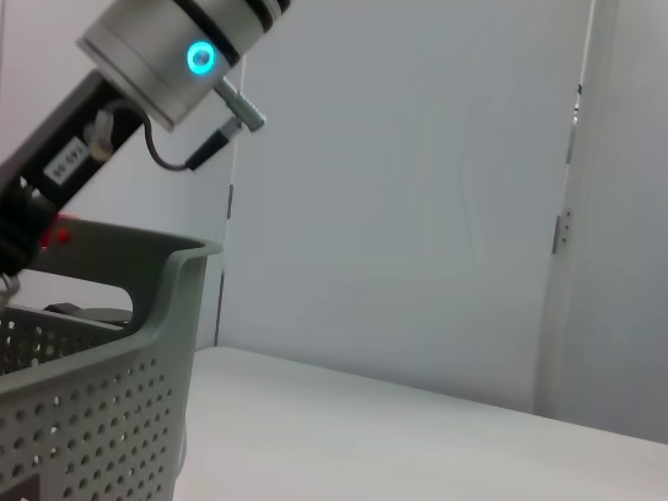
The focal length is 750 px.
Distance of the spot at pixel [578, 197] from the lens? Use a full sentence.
Seen from the camera, the spot at pixel [578, 197] lies at a depth of 33.6 inches.

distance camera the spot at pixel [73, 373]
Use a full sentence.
Along the camera's viewing axis, the spot at pixel [73, 373] is 11.2 inches out.

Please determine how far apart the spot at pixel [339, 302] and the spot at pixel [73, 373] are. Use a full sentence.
The distance separating the spot at pixel [339, 302] and the spot at pixel [73, 373] is roughly 25.4 inches.

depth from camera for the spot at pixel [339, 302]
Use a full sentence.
The image puts the spot at pixel [339, 302] at a depth of 36.3 inches.

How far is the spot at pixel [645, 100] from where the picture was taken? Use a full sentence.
Along the camera's viewing axis, the spot at pixel [645, 100] is 34.1 inches out.

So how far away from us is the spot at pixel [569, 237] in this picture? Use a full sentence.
The image puts the spot at pixel [569, 237] at a depth of 33.7 inches.

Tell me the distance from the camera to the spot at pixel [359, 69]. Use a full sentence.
The image puts the spot at pixel [359, 69] at a depth of 35.0 inches.

